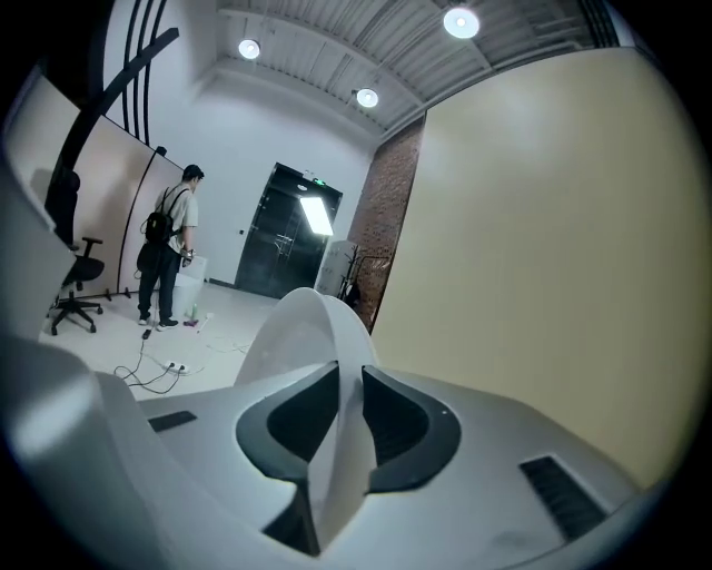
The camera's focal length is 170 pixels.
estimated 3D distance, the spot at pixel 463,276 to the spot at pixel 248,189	4.35 m.
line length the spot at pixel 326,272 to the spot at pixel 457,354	3.92 m.
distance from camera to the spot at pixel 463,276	0.30 m.
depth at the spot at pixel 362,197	4.25 m.
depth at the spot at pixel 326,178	3.92 m.
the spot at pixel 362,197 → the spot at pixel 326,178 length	1.06 m.
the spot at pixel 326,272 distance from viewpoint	4.09 m.
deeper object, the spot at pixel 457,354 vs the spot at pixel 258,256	The spot at pixel 258,256.
